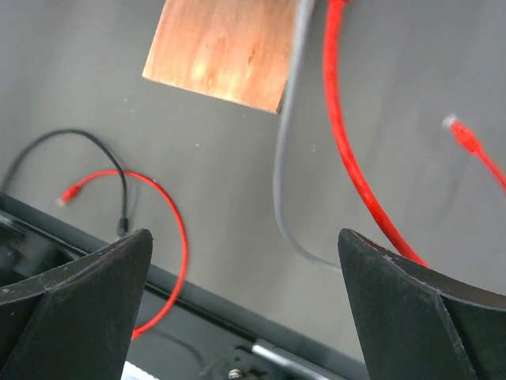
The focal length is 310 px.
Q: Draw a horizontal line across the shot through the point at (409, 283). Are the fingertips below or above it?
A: above
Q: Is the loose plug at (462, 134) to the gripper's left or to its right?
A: right
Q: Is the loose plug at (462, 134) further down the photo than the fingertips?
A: no
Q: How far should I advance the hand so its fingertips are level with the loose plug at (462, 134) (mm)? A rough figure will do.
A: 211
